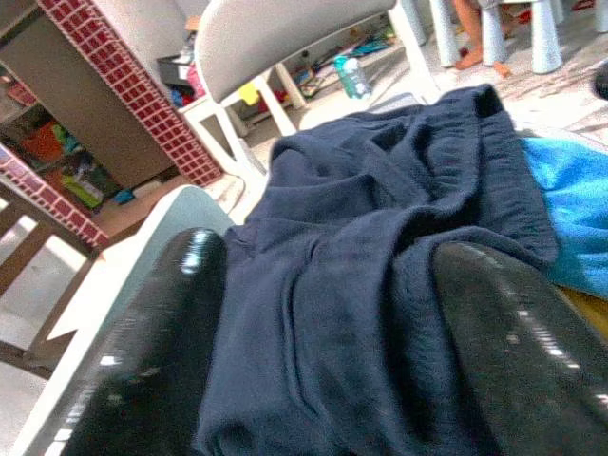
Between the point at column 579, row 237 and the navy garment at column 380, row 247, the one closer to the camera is the navy garment at column 380, row 247.
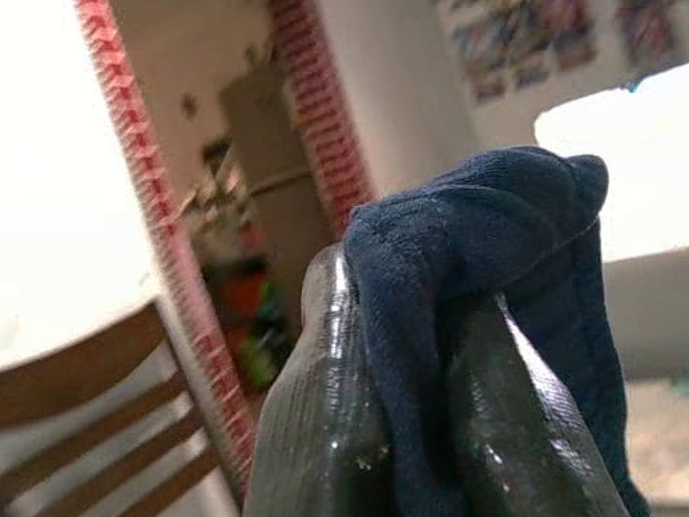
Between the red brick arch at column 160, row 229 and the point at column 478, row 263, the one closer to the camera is the point at column 478, row 263.
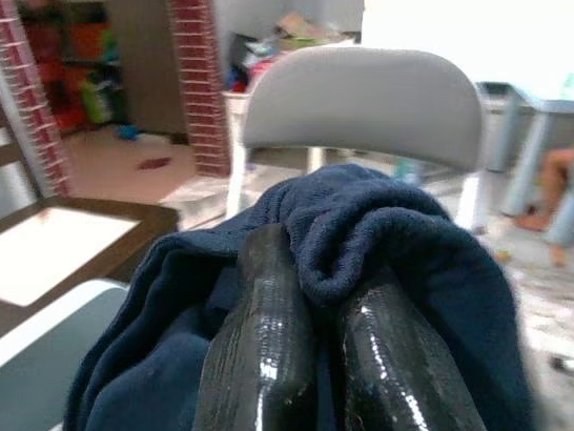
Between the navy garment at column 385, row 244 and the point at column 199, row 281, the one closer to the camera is the navy garment at column 385, row 244.
